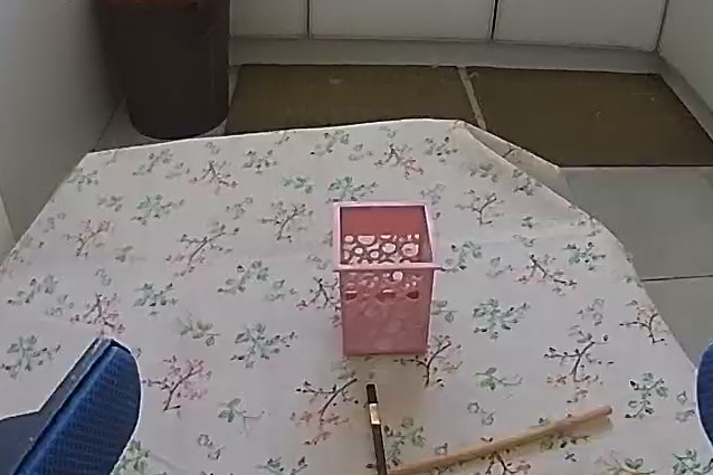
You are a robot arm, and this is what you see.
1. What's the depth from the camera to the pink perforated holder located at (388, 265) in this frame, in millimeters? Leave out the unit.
488
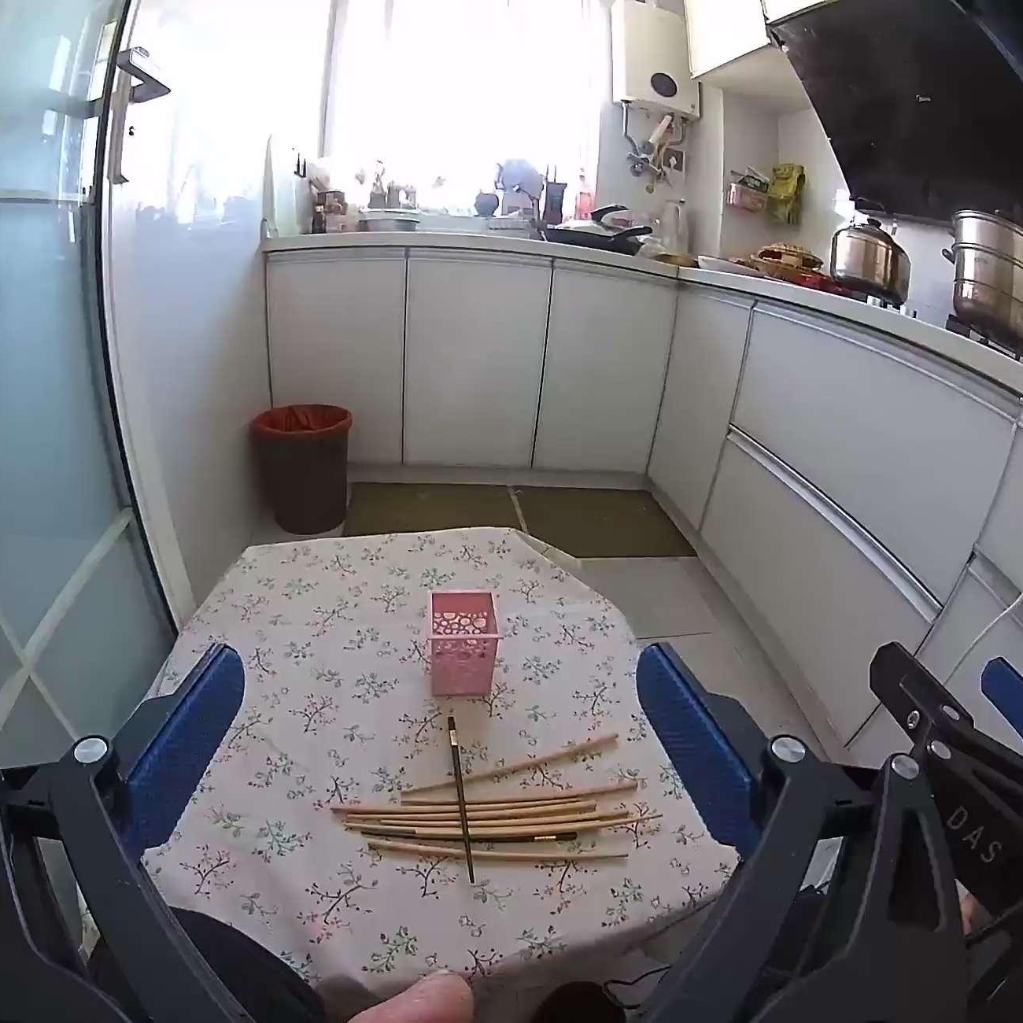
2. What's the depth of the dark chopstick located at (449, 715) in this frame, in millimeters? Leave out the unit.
510
